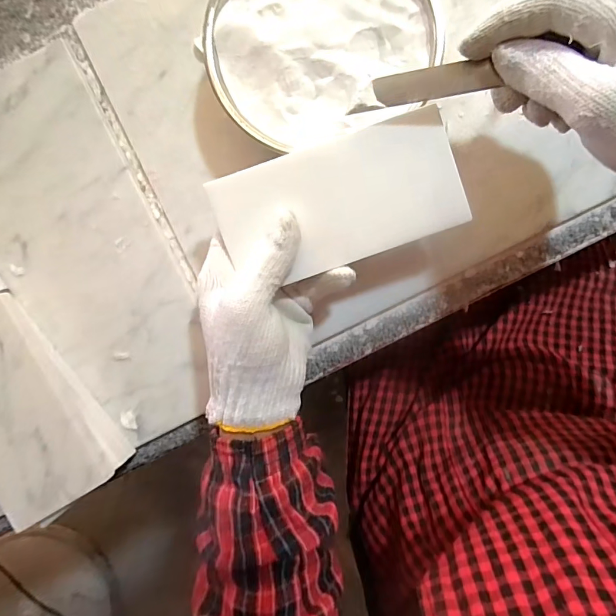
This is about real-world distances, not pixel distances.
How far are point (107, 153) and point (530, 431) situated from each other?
41.2 centimetres

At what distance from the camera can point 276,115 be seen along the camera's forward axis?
253 mm

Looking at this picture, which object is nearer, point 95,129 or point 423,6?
point 423,6

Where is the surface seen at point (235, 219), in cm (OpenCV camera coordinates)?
(-4.2, -5.6, 25.2)

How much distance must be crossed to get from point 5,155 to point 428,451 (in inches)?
16.98

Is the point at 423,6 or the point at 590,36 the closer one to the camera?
the point at 590,36

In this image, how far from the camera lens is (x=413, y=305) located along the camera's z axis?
314 mm

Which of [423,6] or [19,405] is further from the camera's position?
[19,405]

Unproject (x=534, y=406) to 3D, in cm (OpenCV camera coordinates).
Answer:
(22.9, 9.5, 41.3)

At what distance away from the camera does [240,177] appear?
247mm

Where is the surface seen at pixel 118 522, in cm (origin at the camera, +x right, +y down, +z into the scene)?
(-51.8, 58.2, 133.6)

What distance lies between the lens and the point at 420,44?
239 millimetres

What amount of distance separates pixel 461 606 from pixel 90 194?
1.134ft

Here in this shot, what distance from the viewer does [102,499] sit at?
1335mm

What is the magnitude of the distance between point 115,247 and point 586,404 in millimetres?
450

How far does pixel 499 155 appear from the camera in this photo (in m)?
0.28

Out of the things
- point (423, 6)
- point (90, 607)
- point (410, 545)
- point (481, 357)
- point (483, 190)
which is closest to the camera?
point (423, 6)

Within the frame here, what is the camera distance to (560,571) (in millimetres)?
210

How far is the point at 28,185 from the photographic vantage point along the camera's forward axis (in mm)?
326

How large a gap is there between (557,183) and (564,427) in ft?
0.71

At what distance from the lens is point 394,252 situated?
297 mm

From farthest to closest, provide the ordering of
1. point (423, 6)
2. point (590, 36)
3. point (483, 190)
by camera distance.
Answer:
point (483, 190) → point (423, 6) → point (590, 36)

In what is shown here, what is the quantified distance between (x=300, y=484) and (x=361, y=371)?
0.655ft
